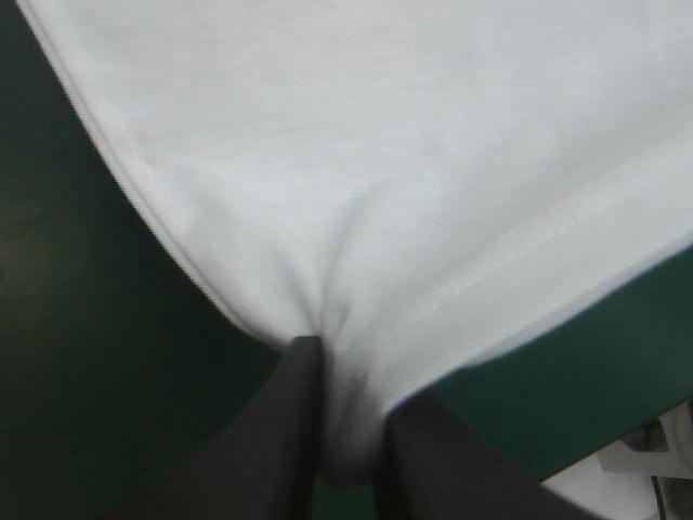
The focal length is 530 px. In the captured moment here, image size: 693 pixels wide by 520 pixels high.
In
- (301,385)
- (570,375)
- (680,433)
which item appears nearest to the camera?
(301,385)

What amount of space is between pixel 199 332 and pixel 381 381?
8.5 centimetres

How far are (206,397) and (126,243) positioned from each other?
55mm

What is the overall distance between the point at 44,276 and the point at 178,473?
10.3 centimetres

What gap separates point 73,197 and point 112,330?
40mm

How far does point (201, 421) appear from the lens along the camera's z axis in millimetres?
171

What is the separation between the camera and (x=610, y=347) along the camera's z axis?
200 millimetres

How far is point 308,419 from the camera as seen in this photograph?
0.09m

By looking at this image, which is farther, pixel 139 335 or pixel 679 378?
pixel 679 378

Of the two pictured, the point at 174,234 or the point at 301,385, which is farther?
the point at 174,234

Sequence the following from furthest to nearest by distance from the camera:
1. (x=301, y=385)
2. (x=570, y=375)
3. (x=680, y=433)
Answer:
(x=680, y=433) → (x=570, y=375) → (x=301, y=385)

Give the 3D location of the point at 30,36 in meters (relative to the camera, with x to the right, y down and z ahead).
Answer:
(-0.078, -0.049, 0.135)

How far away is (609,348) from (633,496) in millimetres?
276

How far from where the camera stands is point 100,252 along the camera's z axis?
0.15 m

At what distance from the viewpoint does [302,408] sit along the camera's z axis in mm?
86

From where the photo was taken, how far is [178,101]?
138 millimetres

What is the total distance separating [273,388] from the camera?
91 millimetres

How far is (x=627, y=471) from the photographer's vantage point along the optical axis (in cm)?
38.8

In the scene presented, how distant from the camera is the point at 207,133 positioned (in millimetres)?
140

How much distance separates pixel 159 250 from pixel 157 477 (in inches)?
2.96

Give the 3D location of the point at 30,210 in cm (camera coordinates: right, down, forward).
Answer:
(-8.3, -0.6, 14.4)

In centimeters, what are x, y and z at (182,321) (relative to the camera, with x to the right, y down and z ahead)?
(-4.8, 2.6, 16.1)
